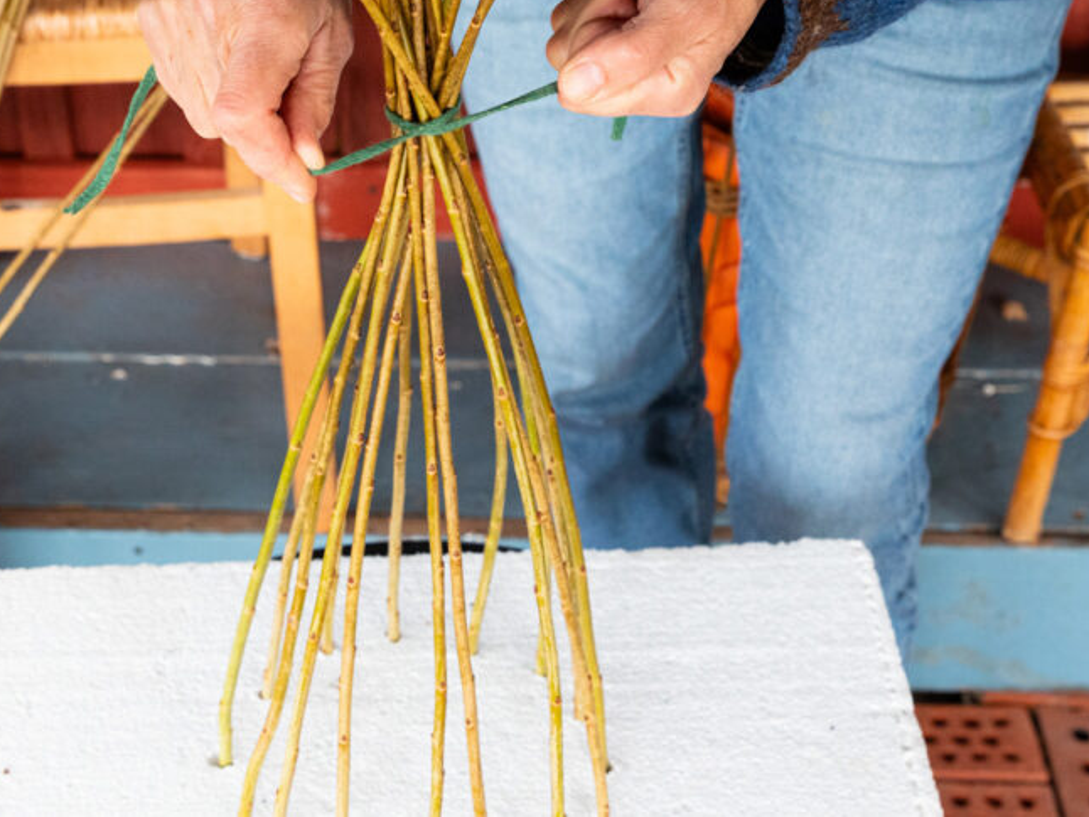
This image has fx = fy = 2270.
Q1. I want to know how far the knot of green binding seen at (336,165) is from the camera. In m, please. Just the number.
A1. 1.20

Q2. Which one is closer to the lens, the point at (1062,538) or the point at (779,597), in this image?
A2. point at (779,597)

Q3. Is the camera more than 3 meters away from the blue jeans seen at (808,270)?
A3. nope

Q4. depth from camera for the point at (594,320)
In m, please. Just the number.
A4. 1.58

